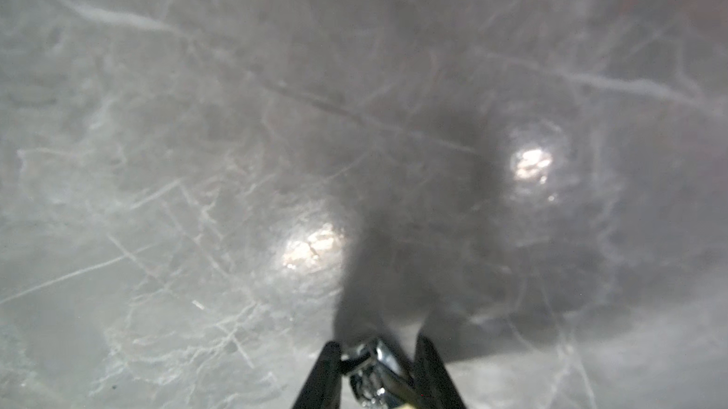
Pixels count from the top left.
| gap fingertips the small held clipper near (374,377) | 0.006m |
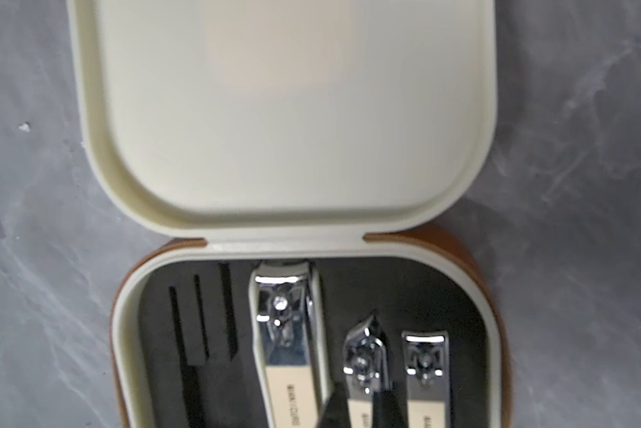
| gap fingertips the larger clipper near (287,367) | 0.028m |
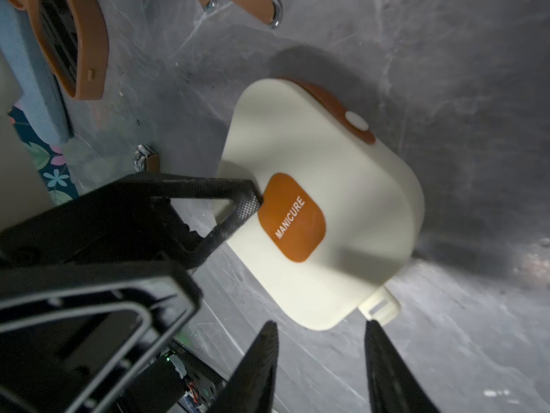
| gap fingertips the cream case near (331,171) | 0.064m |
